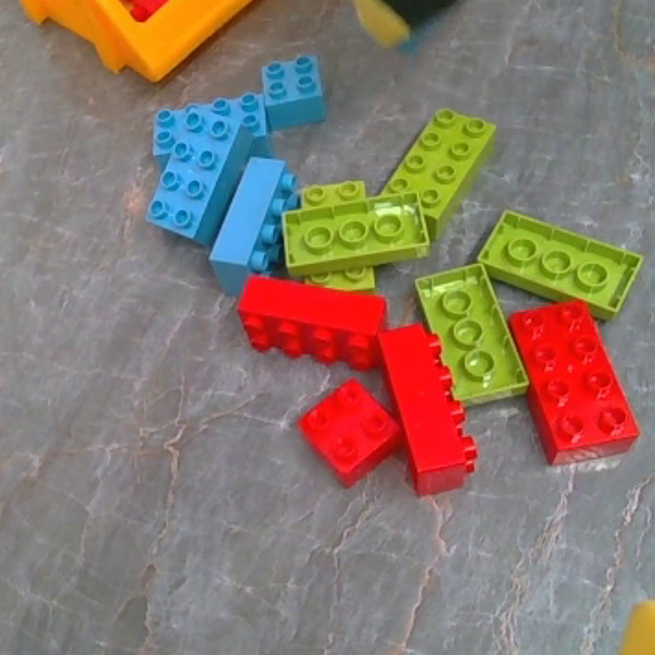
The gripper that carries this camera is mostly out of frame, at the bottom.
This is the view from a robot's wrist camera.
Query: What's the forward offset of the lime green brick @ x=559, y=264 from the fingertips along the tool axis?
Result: About 24.9 centimetres.
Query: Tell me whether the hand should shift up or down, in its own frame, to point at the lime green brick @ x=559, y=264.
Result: Down.
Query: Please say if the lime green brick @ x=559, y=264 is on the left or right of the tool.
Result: Right!
